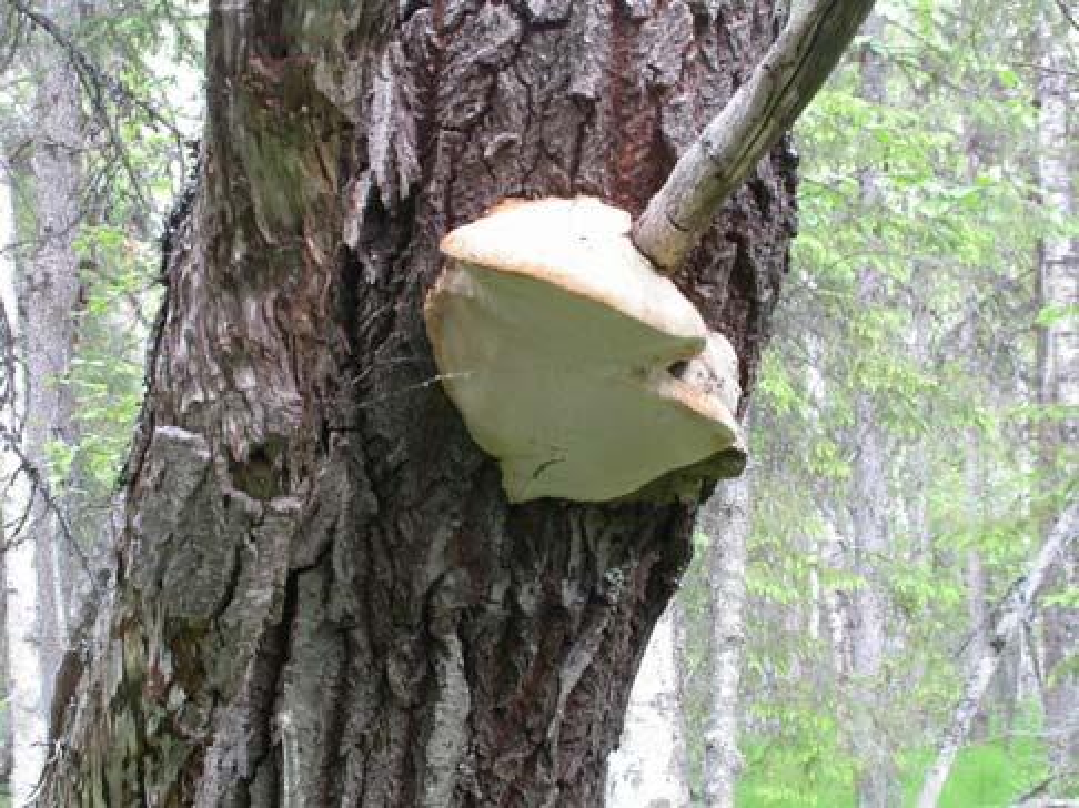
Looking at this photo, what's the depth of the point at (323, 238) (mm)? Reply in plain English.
Estimated at 982mm.
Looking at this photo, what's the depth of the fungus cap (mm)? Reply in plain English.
Estimated at 970mm.
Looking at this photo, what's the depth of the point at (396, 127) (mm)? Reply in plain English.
Estimated at 993mm.
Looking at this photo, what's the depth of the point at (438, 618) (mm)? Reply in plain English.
Estimated at 997mm.
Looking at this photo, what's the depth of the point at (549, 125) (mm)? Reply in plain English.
Estimated at 995mm.
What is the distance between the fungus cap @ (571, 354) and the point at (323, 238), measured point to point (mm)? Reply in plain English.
About 150mm, straight-line.
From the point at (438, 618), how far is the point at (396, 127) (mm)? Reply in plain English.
They're about 271mm apart.
